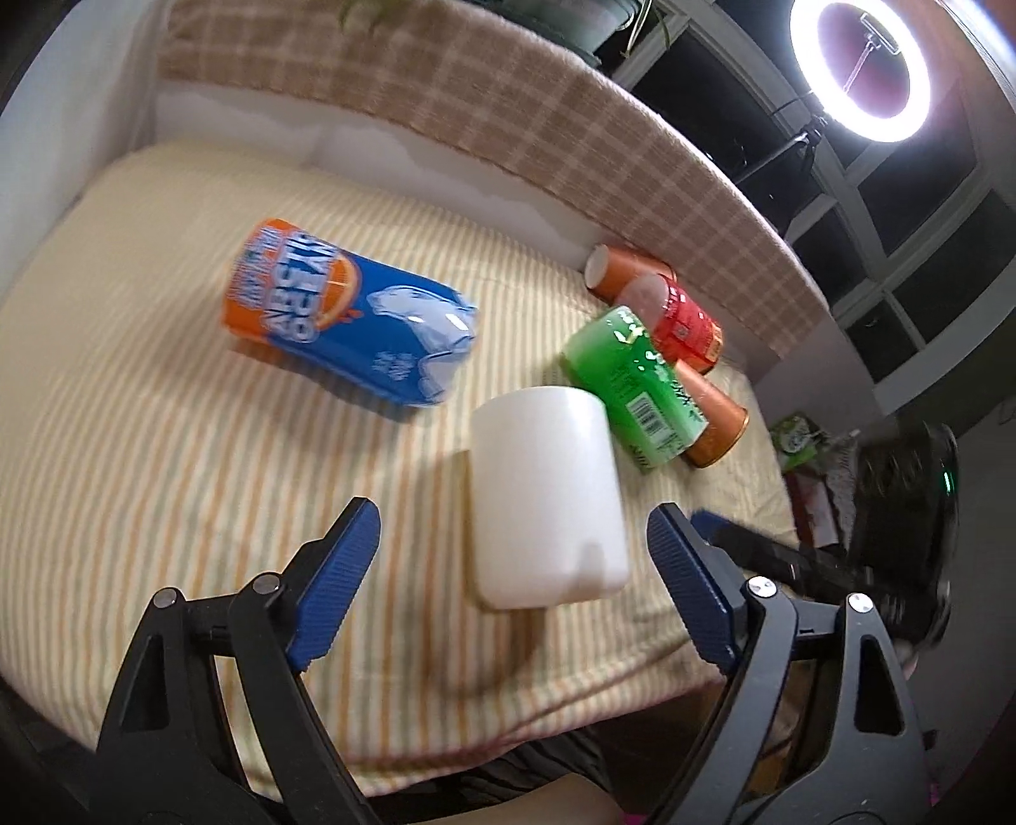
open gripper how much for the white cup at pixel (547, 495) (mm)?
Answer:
68 millimetres
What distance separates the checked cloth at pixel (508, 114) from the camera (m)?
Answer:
It's 0.275 metres away.
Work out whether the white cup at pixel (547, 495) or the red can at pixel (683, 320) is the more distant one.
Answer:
The red can sits farther back.
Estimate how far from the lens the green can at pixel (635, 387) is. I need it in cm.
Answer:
It's 27.1 centimetres away.
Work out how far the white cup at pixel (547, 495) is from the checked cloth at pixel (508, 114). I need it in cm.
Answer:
It's about 31.3 centimetres.
